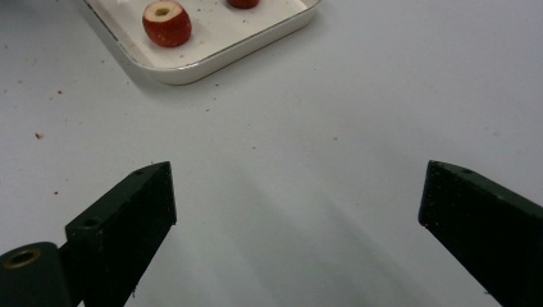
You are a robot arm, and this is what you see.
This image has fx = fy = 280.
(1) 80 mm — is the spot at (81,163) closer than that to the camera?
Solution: No
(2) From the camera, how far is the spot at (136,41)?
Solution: 197 mm
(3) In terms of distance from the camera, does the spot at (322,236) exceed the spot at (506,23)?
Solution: No
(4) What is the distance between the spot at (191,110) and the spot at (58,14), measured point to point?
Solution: 152 mm
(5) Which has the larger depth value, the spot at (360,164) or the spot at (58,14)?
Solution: The spot at (58,14)
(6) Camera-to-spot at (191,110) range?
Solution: 168 mm
